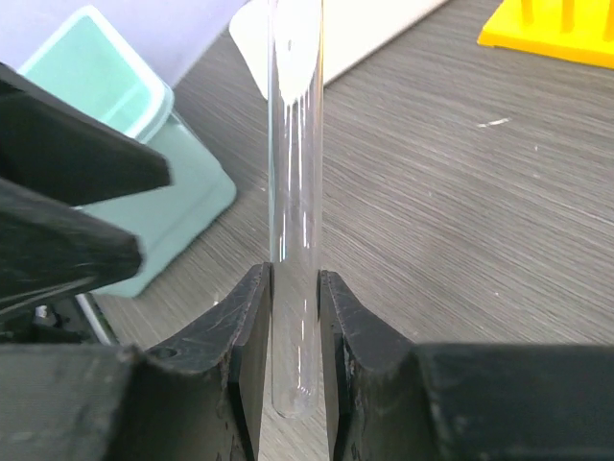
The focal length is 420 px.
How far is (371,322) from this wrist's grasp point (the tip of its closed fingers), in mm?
59

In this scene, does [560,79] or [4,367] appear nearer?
[4,367]

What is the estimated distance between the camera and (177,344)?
0.080 meters

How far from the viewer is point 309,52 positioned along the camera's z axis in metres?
0.133

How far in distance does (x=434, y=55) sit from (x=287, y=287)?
1.141ft

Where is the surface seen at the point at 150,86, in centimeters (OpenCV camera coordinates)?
(-12.5, -11.4, 32.7)

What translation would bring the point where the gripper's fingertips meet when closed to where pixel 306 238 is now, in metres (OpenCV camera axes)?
(0.004, -0.014, -0.007)

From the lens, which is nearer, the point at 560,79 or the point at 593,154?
the point at 593,154

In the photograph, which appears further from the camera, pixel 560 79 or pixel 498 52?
pixel 498 52

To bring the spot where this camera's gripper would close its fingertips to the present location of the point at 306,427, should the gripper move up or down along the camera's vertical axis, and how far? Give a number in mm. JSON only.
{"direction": "down", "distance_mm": 128}

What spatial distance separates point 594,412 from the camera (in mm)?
31

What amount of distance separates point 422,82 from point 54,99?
32.7 cm

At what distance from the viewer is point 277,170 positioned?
13.8cm

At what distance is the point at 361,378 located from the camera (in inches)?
2.46

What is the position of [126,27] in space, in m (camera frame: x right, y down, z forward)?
(-0.262, -0.293, 0.593)

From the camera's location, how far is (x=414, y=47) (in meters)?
0.420

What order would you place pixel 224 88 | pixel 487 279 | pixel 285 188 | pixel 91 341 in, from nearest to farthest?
pixel 285 188 → pixel 487 279 → pixel 91 341 → pixel 224 88

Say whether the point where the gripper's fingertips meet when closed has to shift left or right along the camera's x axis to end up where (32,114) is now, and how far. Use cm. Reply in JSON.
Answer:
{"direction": "left", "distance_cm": 10.1}

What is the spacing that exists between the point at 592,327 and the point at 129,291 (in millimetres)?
395

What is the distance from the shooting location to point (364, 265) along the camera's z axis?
34.2 centimetres

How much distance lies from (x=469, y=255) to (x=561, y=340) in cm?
8.0

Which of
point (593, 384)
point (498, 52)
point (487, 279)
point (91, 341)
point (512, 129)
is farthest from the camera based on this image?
point (91, 341)

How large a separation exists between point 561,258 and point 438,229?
8.5 centimetres

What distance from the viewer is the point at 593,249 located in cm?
27.3

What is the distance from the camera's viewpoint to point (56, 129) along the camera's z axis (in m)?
0.161

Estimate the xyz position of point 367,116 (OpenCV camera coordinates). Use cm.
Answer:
(6.0, -11.2, 40.9)

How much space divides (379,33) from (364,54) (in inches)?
1.18
